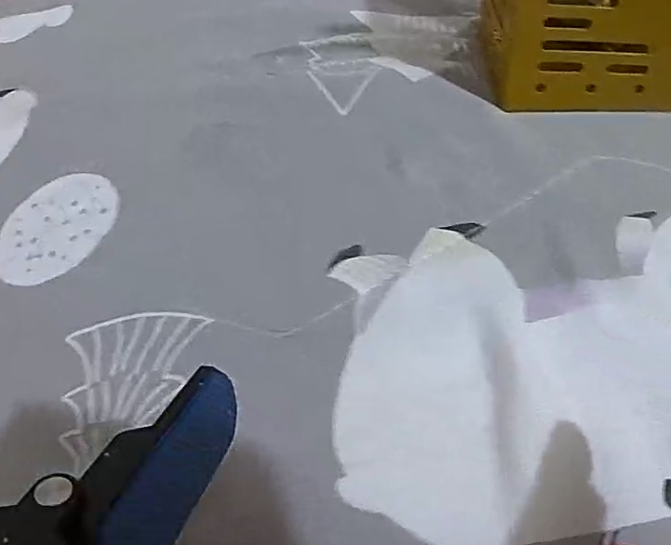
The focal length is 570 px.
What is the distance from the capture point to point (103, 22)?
325mm

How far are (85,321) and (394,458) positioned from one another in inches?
4.49

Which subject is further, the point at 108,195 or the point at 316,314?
the point at 108,195

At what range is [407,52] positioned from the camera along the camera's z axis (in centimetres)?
26.2

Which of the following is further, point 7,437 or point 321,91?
point 321,91

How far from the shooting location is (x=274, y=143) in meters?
0.232

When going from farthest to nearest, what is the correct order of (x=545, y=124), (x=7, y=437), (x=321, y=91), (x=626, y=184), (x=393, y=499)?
1. (x=321, y=91)
2. (x=545, y=124)
3. (x=626, y=184)
4. (x=7, y=437)
5. (x=393, y=499)

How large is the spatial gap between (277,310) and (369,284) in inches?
1.20

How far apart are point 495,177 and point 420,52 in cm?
9.1

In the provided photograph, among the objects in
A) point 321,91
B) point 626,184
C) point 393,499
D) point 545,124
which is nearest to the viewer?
point 393,499

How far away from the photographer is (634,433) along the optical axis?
0.140 meters

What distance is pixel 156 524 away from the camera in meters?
0.085

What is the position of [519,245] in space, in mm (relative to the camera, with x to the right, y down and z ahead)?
(62, -9, 187)

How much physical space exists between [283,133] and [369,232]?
67 mm

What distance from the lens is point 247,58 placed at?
10.77 inches

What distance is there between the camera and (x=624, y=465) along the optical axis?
0.443 feet

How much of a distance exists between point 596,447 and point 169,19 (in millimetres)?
312

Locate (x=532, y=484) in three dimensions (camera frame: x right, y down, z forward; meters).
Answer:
(0.049, 0.057, 0.137)

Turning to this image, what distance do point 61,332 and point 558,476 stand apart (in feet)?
0.539

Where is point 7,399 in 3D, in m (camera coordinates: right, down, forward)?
(-0.114, 0.045, 0.171)

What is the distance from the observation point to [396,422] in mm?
155

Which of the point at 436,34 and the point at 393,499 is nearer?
the point at 393,499

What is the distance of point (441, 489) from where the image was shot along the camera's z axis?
14.1 cm
